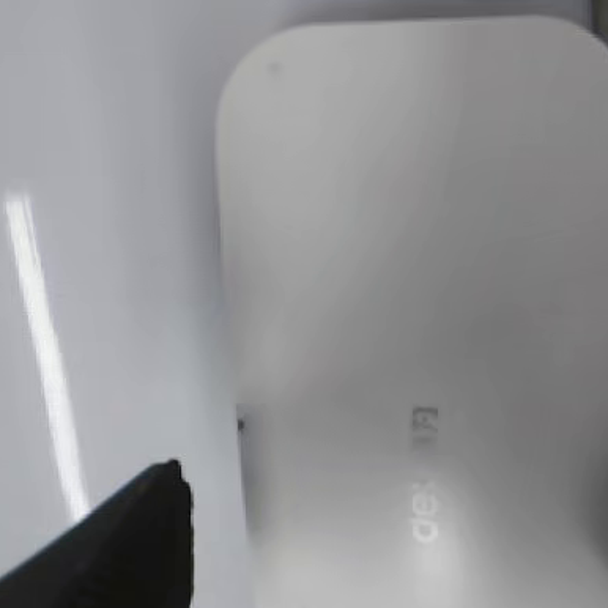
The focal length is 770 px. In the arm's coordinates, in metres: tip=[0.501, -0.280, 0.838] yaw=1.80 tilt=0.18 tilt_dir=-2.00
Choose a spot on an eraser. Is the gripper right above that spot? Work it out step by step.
Eraser: at (429, 363)
Spot straight below the gripper: (411, 502)
Error right in the image: about 0.002 m
Error up in the image: about 0.023 m
Image right, in the arm's axes = (cos(yaw), sin(yaw)) = (cos(1.80), sin(1.80)) = (-0.227, 0.974)
Image up, in the arm's axes = (-sin(yaw), cos(yaw)) = (-0.974, -0.227)
Move = error right * image right + error up * image up = 0.002 * (-0.227, 0.974) + 0.023 * (-0.974, -0.227) = (-0.023, -0.003) m
New position = tip + move = (0.501, -0.280) + (-0.023, -0.003) = (0.478, -0.283) m
Length of the move = sqrt((-0.023)^2 + (-0.003)^2) = 0.023 m
Lined up (within 0.02 m)? 0.023 >= 0.02, so no
